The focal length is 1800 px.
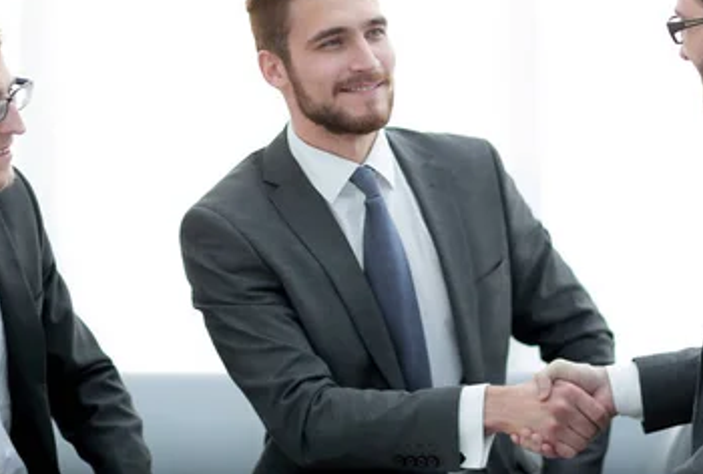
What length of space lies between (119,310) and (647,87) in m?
1.81

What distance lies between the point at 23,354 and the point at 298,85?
0.75 m

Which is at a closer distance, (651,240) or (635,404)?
(635,404)

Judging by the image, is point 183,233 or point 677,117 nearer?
point 183,233

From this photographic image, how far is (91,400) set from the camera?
3.56m

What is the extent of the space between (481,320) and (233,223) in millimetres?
507

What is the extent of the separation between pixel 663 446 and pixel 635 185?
202 centimetres

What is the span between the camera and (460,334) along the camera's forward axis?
11.2ft

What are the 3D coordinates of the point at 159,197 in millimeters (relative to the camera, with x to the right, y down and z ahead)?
(-612, -125, 5743)

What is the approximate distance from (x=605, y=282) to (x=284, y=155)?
7.55 ft

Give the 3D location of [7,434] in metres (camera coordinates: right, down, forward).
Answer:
(-0.65, 0.37, 3.41)

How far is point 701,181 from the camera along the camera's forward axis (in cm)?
563

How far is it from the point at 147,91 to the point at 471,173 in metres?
2.39

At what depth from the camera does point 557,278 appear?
359cm

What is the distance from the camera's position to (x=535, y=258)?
11.7ft

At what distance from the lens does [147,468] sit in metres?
3.51

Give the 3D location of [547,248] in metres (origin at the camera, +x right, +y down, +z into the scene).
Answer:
(0.39, 0.02, 3.61)

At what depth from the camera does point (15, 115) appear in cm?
341

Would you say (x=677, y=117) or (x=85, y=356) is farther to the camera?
(x=677, y=117)

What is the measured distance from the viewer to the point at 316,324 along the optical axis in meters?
3.35

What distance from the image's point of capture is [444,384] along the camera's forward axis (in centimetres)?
342
